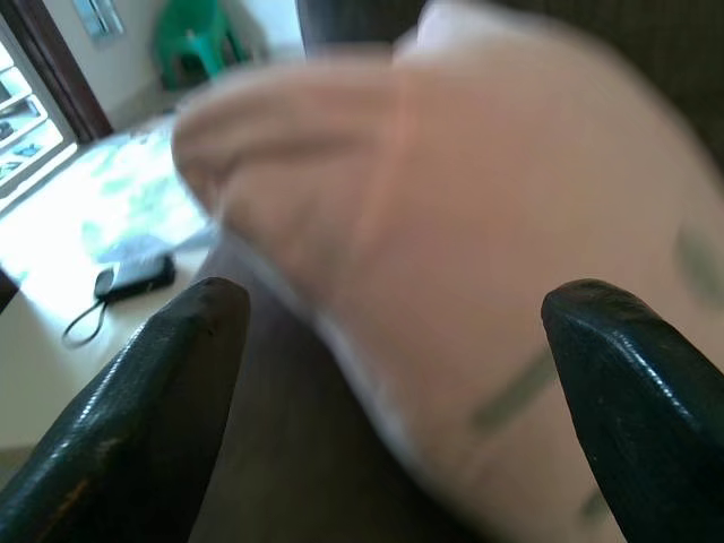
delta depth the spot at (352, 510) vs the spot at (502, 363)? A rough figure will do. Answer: 0.07m
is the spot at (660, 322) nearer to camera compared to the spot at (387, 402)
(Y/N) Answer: Y
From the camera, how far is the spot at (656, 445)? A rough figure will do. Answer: 0.06m
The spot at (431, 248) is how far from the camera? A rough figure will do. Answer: 0.18m
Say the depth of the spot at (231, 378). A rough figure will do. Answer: 0.09m
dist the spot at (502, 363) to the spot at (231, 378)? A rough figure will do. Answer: 0.11m
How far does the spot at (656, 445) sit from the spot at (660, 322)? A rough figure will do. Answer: 0.02m
